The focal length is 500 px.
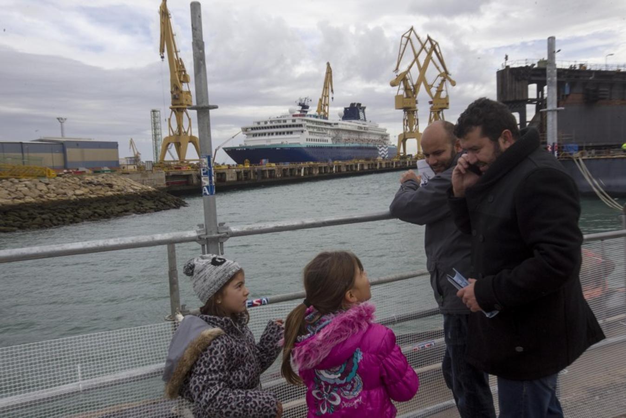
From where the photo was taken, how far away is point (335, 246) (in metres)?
13.8

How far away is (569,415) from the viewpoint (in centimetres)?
268

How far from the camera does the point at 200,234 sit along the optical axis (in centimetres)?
225

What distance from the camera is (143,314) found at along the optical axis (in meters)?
9.43

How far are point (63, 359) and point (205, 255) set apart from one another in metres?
0.66

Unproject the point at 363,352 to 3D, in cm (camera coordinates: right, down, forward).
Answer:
(17, 49, 170)

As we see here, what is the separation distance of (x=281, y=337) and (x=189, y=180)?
145 ft

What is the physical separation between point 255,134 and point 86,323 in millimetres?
61284

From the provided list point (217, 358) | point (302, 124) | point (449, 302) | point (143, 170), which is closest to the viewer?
point (217, 358)

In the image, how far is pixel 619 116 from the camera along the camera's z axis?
105ft

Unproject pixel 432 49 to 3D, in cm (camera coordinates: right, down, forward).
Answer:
(1515, -2023, 6309)

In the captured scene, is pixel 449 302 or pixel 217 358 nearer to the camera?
pixel 217 358

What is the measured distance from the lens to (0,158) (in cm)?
4088

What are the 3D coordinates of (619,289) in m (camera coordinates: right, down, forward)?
(1.89, 0.50, 3.06)

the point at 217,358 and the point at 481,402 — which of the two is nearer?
the point at 217,358

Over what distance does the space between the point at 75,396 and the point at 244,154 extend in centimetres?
6653

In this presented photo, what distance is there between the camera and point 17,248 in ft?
6.21

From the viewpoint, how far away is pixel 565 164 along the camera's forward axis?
85.3 ft

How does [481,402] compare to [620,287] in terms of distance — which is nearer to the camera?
[481,402]

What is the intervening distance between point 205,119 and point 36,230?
24.6 metres

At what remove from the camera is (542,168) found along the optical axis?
63.2 inches

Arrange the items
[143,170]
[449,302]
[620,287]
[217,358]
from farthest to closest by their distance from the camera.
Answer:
1. [143,170]
2. [620,287]
3. [449,302]
4. [217,358]

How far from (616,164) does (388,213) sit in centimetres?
2703
